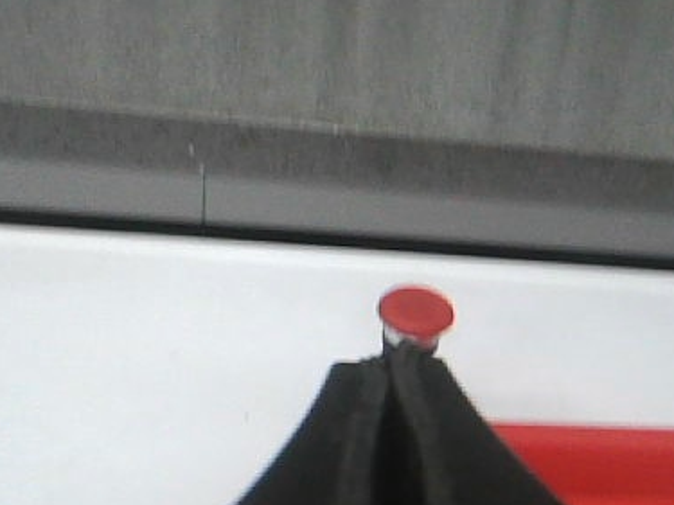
[INFO] camera range gap the point at (534, 324) over the point at (448, 317): 121 millimetres
[INFO] the point at (205, 128) camera distance: 550 millimetres
[INFO] the point at (498, 304) observed depth: 571 millimetres
[INFO] the point at (275, 430) camera depth: 465 millimetres
[INFO] the point at (624, 272)-the point at (101, 351) closer to camera: the point at (101, 351)
[INFO] 3D dist the point at (275, 430) to the point at (448, 317): 109 millimetres
